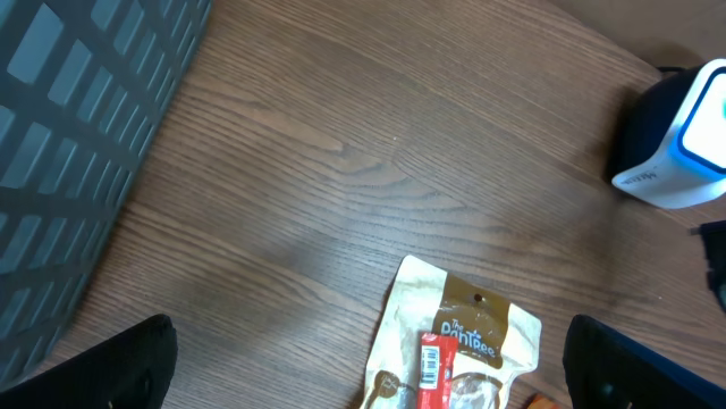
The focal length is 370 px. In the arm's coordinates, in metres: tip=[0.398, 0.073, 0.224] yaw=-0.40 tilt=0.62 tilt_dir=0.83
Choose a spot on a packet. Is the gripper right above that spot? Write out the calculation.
Packet: at (437, 305)
Spot straight below the gripper: (301, 276)
Gap right in the picture ~ 0.117 m
Gap up in the picture ~ -0.025 m
Picture right, in the arm's axes = (cos(yaw), sin(yaw)) = (cos(-0.40), sin(-0.40)) = (0.921, -0.389)
Picture up, in the arm's axes = (-sin(yaw), cos(yaw)) = (0.389, 0.921)
Move = gap right * picture right + gap up * picture up = 0.117 * (0.921, -0.389) + (-0.025) * (0.389, 0.921) = (0.098, -0.069) m
Target = tip + move = (0.398, 0.073) + (0.098, -0.069) = (0.496, 0.004) m
Distance to move = sqrt(0.098**2 + (-0.069)**2) = 0.120 m
Lined up (within 0.02 m)? 0.120 >= 0.02, so no
